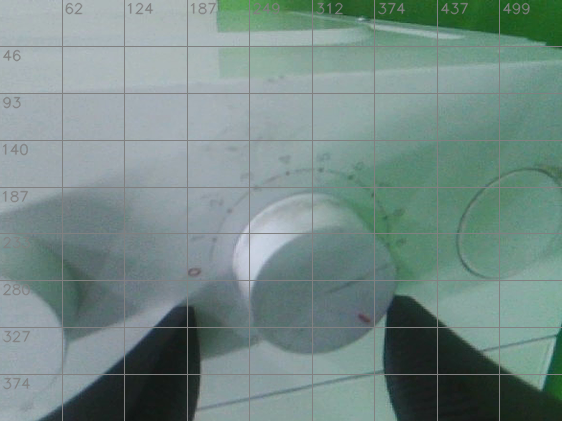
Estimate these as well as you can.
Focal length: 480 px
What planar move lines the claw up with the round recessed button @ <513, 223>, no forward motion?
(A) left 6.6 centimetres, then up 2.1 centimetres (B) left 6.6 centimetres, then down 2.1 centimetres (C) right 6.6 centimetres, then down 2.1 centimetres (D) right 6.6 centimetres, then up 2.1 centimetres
D
